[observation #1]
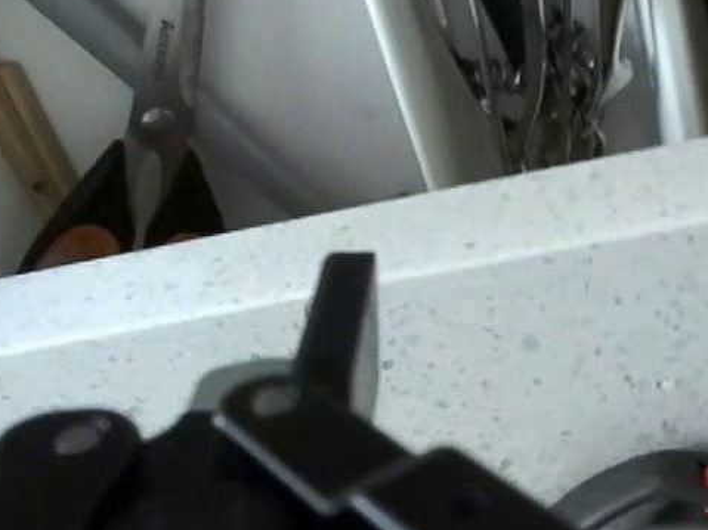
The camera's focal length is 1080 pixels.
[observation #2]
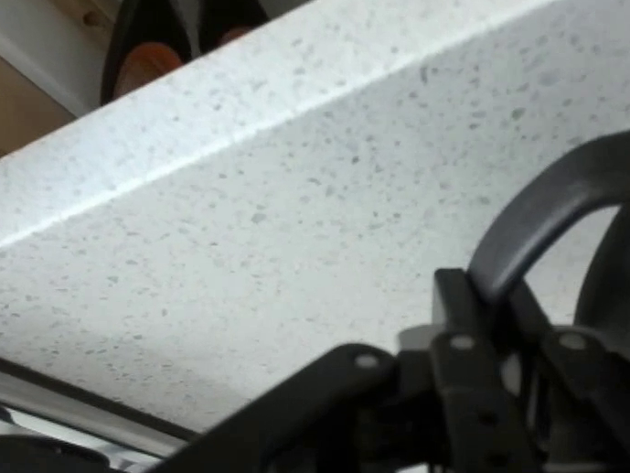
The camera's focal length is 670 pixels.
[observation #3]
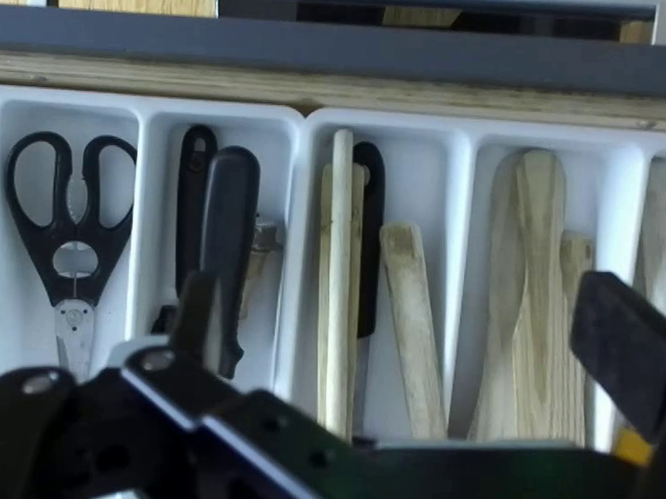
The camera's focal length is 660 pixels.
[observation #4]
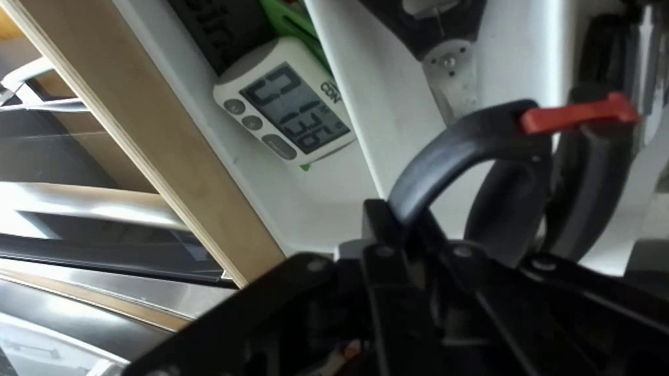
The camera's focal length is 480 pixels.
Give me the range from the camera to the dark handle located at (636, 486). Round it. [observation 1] The depth is 12 inches.
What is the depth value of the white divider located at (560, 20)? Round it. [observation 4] 7 inches from the camera.
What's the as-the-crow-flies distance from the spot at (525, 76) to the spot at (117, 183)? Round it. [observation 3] About 9 inches, straight-line.
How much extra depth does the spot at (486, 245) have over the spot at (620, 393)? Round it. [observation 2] 2 inches.
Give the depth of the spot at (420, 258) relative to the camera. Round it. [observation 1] Somewhere near 12 inches.
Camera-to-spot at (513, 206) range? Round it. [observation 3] I'd estimate 15 inches.
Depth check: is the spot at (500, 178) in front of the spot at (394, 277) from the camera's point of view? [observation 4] no
